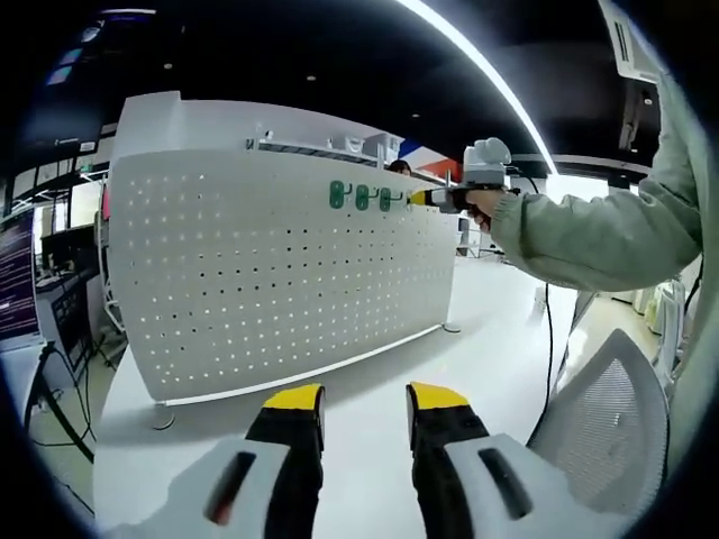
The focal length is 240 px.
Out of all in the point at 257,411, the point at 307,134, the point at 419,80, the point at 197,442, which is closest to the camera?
the point at 197,442

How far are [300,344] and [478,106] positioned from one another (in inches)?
148.30

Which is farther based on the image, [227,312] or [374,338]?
[374,338]

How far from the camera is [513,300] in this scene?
2.829ft

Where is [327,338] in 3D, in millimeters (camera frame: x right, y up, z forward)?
(-63, -114, 407)

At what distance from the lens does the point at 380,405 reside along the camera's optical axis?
33.3 cm

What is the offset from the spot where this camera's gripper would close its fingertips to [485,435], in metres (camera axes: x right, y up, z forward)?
(0.046, -0.006, -0.063)

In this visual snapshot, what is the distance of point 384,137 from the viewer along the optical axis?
110.33 inches

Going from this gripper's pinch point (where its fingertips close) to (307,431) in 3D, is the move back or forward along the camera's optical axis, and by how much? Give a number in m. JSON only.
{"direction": "back", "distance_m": 0.056}

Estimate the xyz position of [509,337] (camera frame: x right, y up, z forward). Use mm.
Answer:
(402, -173, 548)

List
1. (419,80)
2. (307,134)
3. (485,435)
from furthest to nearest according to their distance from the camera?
1. (307,134)
2. (419,80)
3. (485,435)

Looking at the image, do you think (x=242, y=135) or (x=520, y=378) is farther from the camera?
(x=242, y=135)

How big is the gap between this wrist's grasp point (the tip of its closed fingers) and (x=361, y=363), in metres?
0.352

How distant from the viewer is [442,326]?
0.633 metres

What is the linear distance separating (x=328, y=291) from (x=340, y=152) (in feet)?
8.317

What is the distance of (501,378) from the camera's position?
0.378 meters

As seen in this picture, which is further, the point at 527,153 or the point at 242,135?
the point at 527,153

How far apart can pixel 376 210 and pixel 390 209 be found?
0.033 meters

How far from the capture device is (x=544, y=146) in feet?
8.638

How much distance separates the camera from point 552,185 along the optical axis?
12.930 feet

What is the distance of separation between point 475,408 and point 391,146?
3.272 metres

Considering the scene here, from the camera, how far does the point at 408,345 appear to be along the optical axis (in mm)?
530

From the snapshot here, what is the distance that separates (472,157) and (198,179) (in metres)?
0.386

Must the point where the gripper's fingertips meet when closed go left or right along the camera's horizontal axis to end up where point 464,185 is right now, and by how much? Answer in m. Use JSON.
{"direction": "right", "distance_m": 0.156}

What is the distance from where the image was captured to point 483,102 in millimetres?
2398

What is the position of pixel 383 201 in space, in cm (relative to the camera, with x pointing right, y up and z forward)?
(3.8, 13.3, 42.1)

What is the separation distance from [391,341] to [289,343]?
241mm
